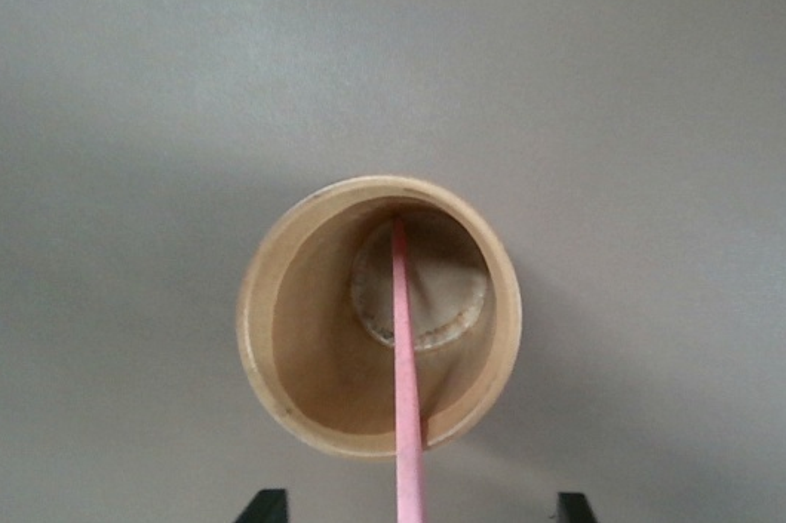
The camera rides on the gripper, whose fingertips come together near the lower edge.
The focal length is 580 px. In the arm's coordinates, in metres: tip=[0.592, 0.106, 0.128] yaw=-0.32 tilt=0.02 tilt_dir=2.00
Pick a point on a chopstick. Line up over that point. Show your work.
Chopstick: at (411, 467)
Where the gripper would land: (427, 514)
Error right in the image ≈ -0.004 m
Error up in the image ≈ 0.018 m
Image right, in the arm's axes = (cos(yaw), sin(yaw)) = (cos(-0.32), sin(-0.32)) = (0.949, -0.315)
Image up, in the arm's axes = (-sin(yaw), cos(yaw)) = (0.315, 0.949)
Move = error right × image right + error up × image up = -0.004 × (0.949, -0.315) + 0.018 × (0.315, 0.949) = (0.002, 0.018) m
Target = tip + move = (0.592, 0.106) + (0.002, 0.018) = (0.594, 0.124) m
Distance to move = √(0.002² + 0.018²) = 0.018 m
Lined up before the move (within 0.02 m)? 0.018 < 0.02, so yes
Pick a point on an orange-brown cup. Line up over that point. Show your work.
Orange-brown cup: at (291, 348)
Where the gripper would land: (427, 514)
Error right in the image ≈ -0.045 m
Error up in the image ≈ 0.045 m
Image right, in the arm's axes = (cos(yaw), sin(yaw)) = (cos(-0.32), sin(-0.32)) = (0.949, -0.315)
Image up, in the arm's axes = (-sin(yaw), cos(yaw)) = (0.315, 0.949)
Move = error right × image right + error up × image up = -0.045 × (0.949, -0.315) + 0.045 × (0.315, 0.949) = (-0.029, 0.057) m
Target = tip + move = (0.592, 0.106) + (-0.029, 0.057) = (0.563, 0.163) m
Distance to move = √((-0.029)² + 0.057²) = 0.064 m
Lined up before the move (within 0.02 m)? 0.064 ≥ 0.02, so no
